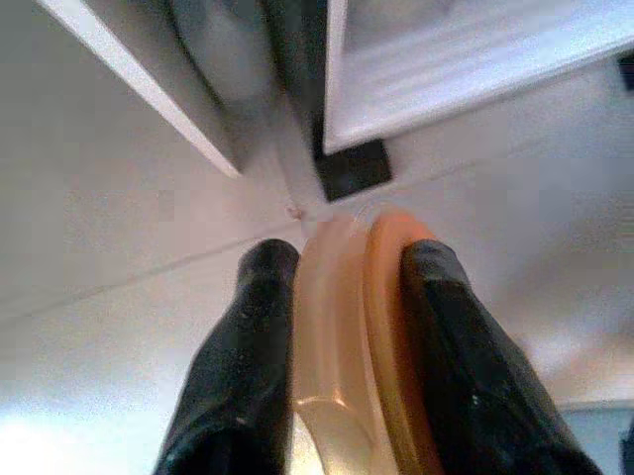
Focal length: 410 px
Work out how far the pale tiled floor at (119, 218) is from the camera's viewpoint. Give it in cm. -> 67.5 centimetres.
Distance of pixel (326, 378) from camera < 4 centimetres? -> No.
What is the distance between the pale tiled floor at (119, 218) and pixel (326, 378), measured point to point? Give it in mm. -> 694 millimetres.
